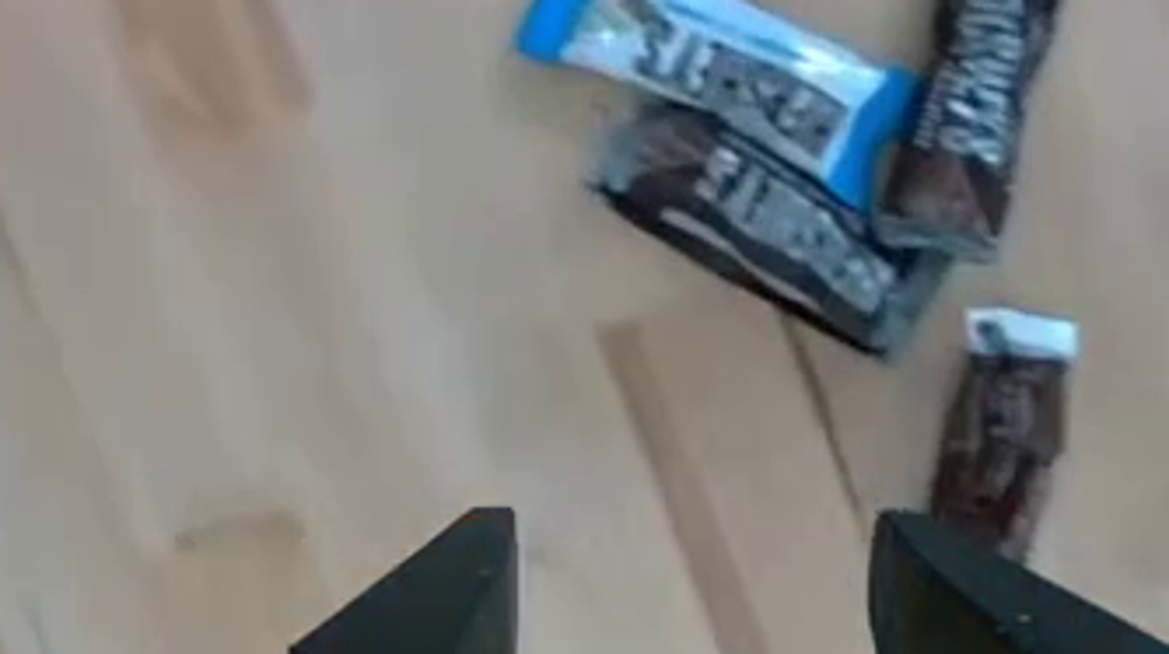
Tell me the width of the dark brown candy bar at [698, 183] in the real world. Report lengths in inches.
I'd put it at 1.2 inches.
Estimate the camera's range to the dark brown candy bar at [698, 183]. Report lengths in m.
Somewhere near 0.267 meters.
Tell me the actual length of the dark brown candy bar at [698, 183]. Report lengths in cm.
I'd guess 8.3 centimeters.
